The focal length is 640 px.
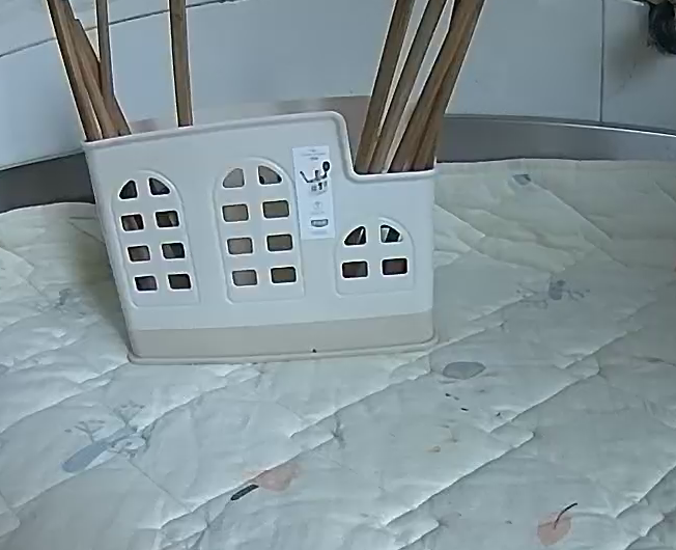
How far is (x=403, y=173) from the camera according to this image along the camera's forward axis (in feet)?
1.12

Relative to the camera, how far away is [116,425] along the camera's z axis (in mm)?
326

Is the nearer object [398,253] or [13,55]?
[398,253]

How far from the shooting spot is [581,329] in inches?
15.34

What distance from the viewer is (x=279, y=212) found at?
34.7 centimetres

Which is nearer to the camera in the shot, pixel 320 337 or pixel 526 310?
pixel 320 337

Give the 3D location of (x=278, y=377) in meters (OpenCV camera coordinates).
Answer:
(-0.034, 0.057, 0.356)

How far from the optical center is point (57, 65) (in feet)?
1.69

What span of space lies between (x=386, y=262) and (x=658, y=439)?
0.574 feet

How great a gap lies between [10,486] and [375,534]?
0.19m

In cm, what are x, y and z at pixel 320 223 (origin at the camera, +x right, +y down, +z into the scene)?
(-0.9, -2.8, 34.9)

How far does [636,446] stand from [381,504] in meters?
0.13

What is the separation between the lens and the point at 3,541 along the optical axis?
0.811ft

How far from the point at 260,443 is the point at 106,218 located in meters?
0.16

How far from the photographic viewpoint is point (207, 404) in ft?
1.10

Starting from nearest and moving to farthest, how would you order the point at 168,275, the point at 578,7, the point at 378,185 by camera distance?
the point at 378,185 < the point at 168,275 < the point at 578,7

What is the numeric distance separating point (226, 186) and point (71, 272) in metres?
0.26

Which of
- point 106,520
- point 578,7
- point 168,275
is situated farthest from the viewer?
point 578,7

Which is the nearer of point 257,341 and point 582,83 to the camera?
point 257,341

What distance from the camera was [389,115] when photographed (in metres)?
0.32

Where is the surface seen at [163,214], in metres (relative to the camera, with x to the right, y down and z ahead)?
(-0.098, -0.038, 0.354)

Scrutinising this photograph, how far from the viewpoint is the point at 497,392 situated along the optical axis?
1.079ft

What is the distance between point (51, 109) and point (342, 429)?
416 millimetres
